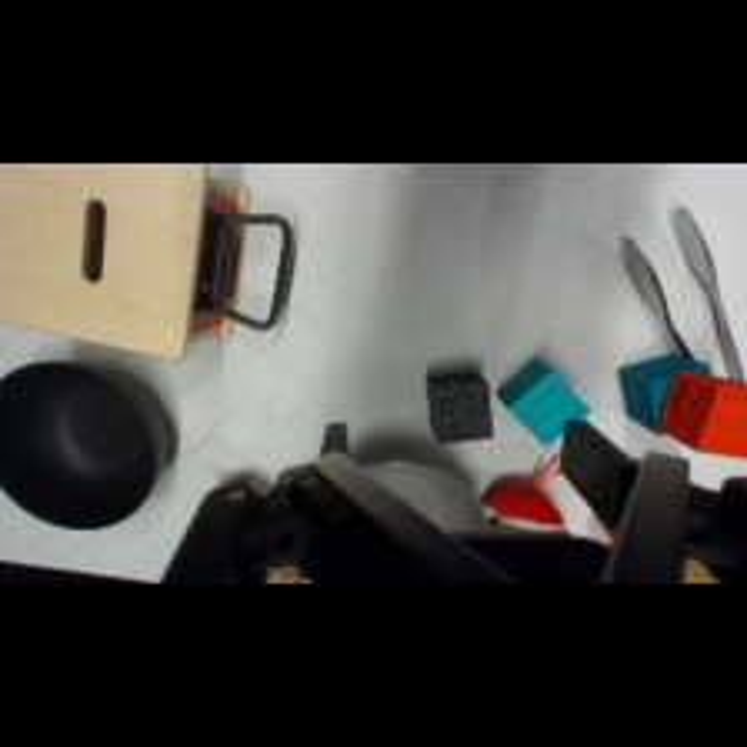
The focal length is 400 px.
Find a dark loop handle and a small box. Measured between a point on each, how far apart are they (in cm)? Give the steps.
Dark loop handle: pixel (225, 238), depth ≈ 35.1 cm
Small box: pixel (538, 398), depth ≈ 38.0 cm
Difference in the image plane ≈ 31.8 cm
Depth difference = 38.0 - 35.1 = 2.9 cm
Distance = √(difference in the image plane² + depth difference²) = √(31.8² + 2.9²) = 31.9 cm
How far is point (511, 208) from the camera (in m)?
0.391
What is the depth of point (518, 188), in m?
0.387
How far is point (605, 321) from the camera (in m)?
0.412
